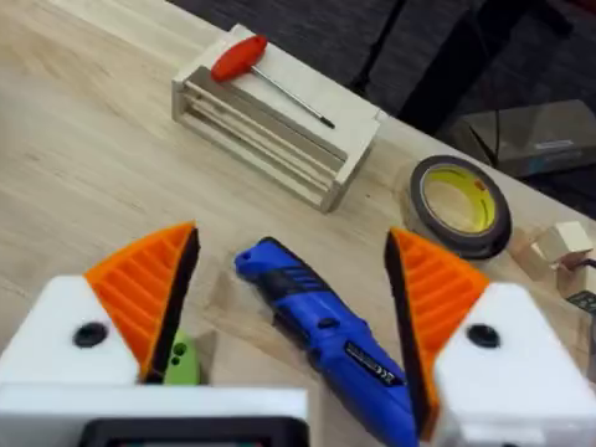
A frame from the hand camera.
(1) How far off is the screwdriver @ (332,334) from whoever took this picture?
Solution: ~34.7 cm
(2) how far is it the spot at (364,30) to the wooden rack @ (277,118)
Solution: ~182.9 cm
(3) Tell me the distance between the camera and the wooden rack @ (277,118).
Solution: ~42.4 cm
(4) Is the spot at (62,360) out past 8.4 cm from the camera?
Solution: yes
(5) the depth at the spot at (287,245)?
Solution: ~41.8 cm
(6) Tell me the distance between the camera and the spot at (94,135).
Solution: ~41.9 cm
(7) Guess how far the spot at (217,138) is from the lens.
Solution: ~44.3 cm
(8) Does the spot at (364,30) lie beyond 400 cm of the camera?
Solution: no
